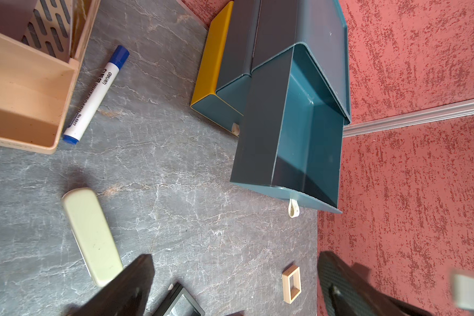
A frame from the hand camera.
**Zoomed in at the bottom of this image and scrolling up, which of the blue-capped marker @ (73,134) or the blue cap @ (121,54) comes into view first? Answer in JSON.**
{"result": "the blue-capped marker"}

**If the blue cap @ (121,54) got shoved away from the yellow strip @ (217,34), would it move to the right from the camera's view? Answer in JSON.**
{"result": "no"}

**In which direction, rightward or leftward from the camera, would a sideways sweep of the blue cap @ (121,54) bring it into contact with the yellow strip @ (217,34)? Answer in JSON.**
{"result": "rightward"}

**Of the left or right border of the picture, which does the blue-capped marker @ (73,134) sit nearer to? Answer in JSON.**
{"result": "left"}

**Does the blue-capped marker @ (73,134) fail to be nearer the camera than the yellow strip @ (217,34)? Answer in JSON.**
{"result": "no"}

**To put the blue-capped marker @ (73,134) dead centre, is aiming the camera a bit more to the left the correct fix? Answer in JSON.**
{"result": "yes"}

